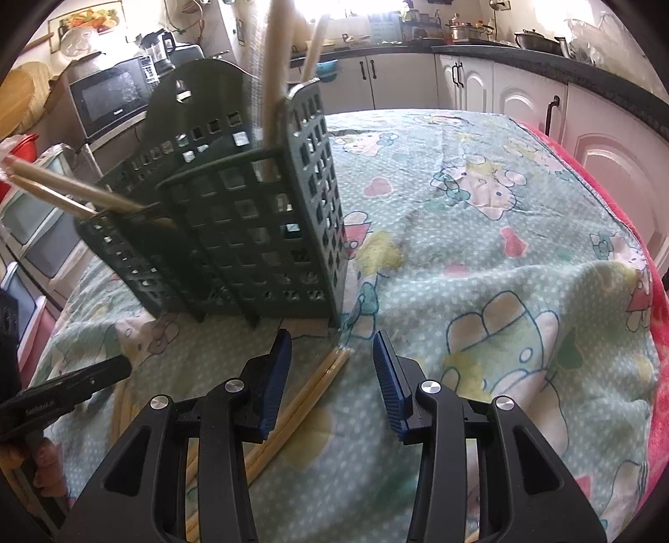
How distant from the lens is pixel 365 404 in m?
0.115

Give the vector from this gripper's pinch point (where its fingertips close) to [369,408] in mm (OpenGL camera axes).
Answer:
(17, -29, 16)

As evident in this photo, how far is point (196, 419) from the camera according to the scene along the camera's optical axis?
0.064 m

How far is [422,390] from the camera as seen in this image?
76mm

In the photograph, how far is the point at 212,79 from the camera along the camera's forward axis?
0.353 feet

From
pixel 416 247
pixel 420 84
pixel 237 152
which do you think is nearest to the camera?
pixel 237 152

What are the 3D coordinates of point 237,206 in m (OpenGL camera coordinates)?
(-0.038, 0.027, -0.094)

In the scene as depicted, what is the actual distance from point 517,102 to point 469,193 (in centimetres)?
57.8

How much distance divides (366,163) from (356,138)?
0.320 ft

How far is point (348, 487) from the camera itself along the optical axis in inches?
3.43

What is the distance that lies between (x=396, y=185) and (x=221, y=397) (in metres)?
0.227

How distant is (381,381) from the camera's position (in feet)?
0.332

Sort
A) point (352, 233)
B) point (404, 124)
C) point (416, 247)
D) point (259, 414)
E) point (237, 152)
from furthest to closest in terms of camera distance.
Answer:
point (404, 124)
point (352, 233)
point (416, 247)
point (237, 152)
point (259, 414)

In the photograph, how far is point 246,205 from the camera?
3.75 inches

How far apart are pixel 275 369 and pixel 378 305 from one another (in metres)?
0.074

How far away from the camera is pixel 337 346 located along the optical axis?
0.138 metres

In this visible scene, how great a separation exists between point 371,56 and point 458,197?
58.87 inches

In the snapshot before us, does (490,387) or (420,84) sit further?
(420,84)

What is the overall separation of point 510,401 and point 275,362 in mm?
89

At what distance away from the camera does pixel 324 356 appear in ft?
0.448

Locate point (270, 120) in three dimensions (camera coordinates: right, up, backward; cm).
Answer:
(-2.0, 5.0, -7.0)

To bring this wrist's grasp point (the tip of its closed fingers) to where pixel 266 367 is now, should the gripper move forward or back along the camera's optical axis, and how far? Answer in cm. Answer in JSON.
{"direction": "back", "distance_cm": 3.8}

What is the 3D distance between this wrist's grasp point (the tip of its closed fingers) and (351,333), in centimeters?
1.5

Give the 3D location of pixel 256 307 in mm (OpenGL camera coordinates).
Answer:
(-48, -20, -155)

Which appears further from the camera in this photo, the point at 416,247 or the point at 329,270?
the point at 416,247

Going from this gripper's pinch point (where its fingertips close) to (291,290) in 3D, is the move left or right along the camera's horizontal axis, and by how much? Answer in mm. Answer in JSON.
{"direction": "left", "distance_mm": 23}
